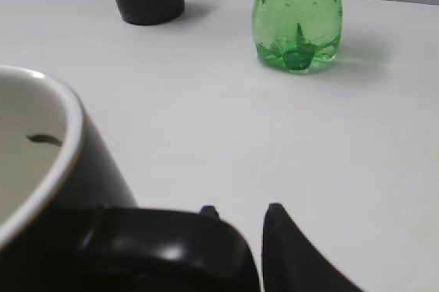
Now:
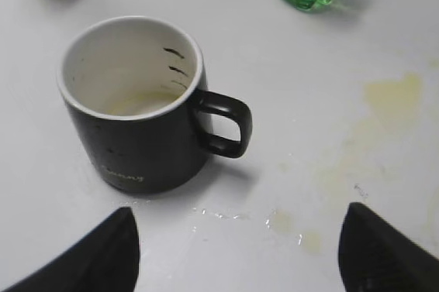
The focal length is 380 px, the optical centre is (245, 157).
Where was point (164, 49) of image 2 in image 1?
[29, 138]
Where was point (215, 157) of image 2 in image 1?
out of view
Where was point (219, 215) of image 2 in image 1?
out of view
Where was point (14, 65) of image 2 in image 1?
out of view
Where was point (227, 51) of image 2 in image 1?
[194, 144]
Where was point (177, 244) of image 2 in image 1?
out of view
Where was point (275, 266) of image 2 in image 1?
out of view
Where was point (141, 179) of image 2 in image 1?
out of view
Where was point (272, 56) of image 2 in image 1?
[268, 137]
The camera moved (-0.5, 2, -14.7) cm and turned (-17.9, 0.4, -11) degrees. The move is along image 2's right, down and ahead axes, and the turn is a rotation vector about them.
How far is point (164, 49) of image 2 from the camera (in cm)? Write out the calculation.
Same point in image 1: (29, 138)
Lens distortion: small
Corrected for the turn = (29, 138) rotated by (17.9, -0.4, 11) degrees = (27, -33)
Disparity in x = 27 − 164 = -137 px
Pixels from centre = 27 − 245 = -218 px
Depth = (focal length × move right − pixels from centre × move ahead) ÷ disparity = (380 × (-0.5) − (-218) × (-14.7)) ÷ (-137) = (-190 − 3204.6) ÷ (-137) = -3394.6 ÷ (-137) = 24.8 cm
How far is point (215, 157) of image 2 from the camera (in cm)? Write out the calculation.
Same point in image 1: out of view, so can't triangulate
Depth by eye ≈ 28.5 cm
